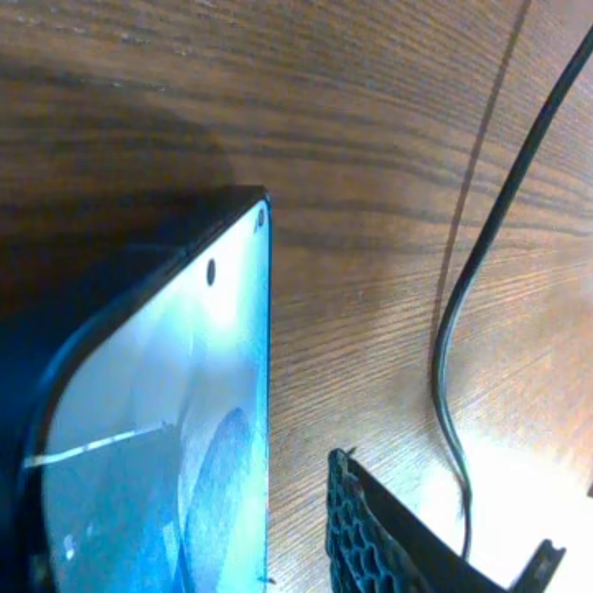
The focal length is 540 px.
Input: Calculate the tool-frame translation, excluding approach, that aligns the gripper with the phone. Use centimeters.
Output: Left: 1.5 cm and up: 2.8 cm.
